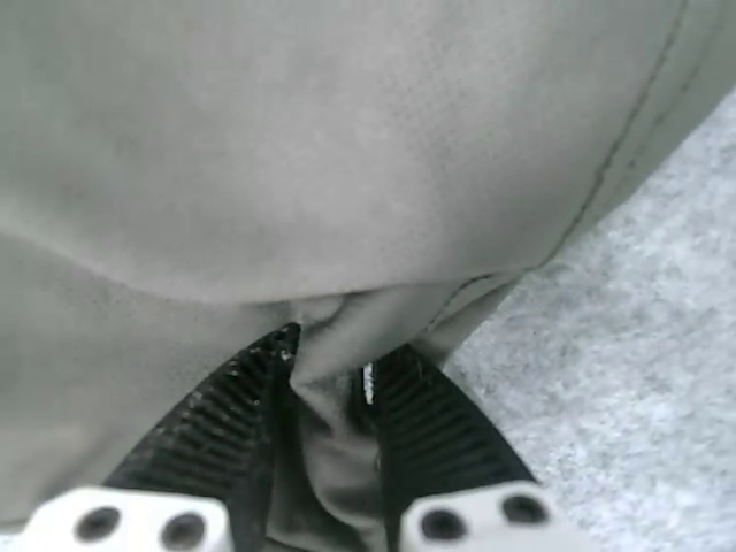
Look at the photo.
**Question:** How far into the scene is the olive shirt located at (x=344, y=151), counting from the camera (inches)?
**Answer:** 3.7 inches.

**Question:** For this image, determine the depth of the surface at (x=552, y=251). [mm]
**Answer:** 101 millimetres.

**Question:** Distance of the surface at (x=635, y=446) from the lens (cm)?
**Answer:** 13.3 centimetres.

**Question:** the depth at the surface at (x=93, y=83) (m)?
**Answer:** 0.097 metres.

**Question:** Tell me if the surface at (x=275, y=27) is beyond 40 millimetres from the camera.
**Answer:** Yes.

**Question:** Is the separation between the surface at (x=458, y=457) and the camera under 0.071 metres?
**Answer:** No.

